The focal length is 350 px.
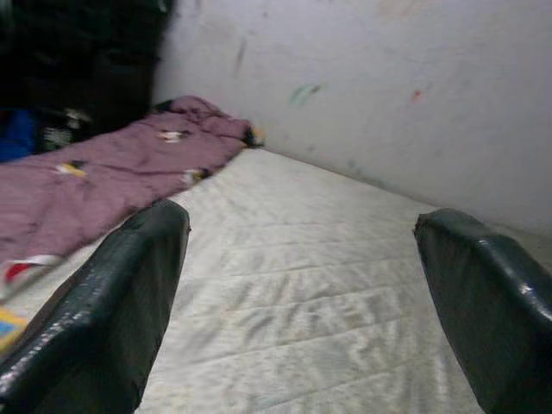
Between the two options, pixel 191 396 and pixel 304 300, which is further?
pixel 304 300

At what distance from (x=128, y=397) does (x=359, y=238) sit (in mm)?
983

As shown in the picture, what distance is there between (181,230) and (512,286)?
2.97 inches

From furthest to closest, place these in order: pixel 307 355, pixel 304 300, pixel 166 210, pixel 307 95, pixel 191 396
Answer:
pixel 307 95, pixel 304 300, pixel 307 355, pixel 191 396, pixel 166 210

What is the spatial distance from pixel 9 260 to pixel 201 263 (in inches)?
12.96

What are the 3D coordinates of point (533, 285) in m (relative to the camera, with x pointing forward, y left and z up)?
(0.062, -0.045, -0.014)

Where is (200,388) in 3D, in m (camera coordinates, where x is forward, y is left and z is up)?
(0.500, 0.111, -0.263)

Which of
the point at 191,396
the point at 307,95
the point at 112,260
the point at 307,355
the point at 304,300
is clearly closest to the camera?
the point at 112,260

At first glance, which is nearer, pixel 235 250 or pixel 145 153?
pixel 235 250

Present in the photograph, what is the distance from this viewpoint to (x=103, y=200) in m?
0.822

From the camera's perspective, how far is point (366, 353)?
2.079ft

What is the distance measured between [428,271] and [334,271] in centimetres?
75.7

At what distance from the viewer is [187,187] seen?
1.036 meters

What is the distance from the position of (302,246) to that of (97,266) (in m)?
0.848

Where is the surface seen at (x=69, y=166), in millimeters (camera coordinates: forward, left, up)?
(949, 567, 101)

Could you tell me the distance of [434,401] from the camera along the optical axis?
577mm

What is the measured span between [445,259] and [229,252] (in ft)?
2.428

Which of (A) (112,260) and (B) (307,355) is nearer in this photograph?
(A) (112,260)

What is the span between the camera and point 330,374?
0.573 meters

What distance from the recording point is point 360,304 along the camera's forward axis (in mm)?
751

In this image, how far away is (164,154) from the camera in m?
1.147

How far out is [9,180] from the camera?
2.773 feet

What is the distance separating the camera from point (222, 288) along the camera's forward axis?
69.2 centimetres
